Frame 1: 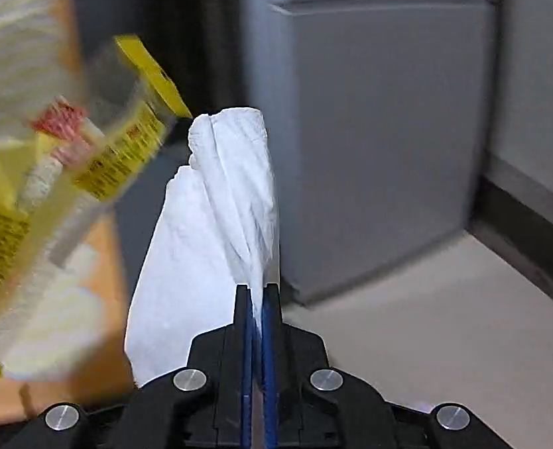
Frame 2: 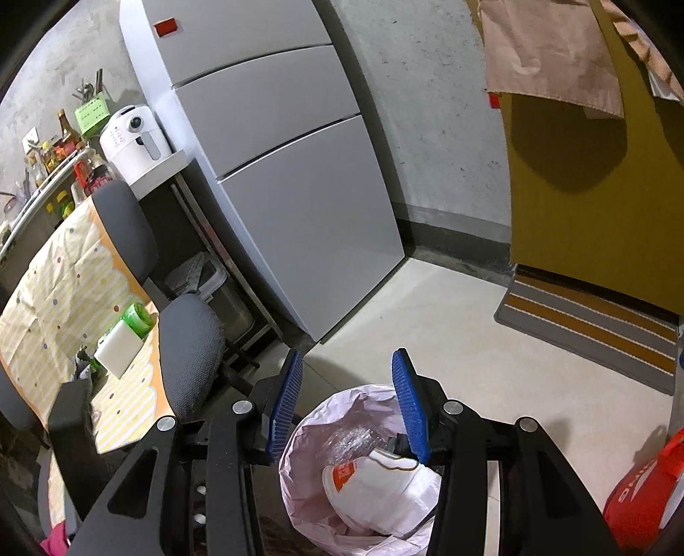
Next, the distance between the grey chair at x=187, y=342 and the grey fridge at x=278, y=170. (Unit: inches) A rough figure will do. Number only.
18
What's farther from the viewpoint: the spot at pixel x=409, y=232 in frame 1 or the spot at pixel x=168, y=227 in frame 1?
spot at pixel x=409, y=232 in frame 1
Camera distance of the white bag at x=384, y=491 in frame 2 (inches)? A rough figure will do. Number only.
11
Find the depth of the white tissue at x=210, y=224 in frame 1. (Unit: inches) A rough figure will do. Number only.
6
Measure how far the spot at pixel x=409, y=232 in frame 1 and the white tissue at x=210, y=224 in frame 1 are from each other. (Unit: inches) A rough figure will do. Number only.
32
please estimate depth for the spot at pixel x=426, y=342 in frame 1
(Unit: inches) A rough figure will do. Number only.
30
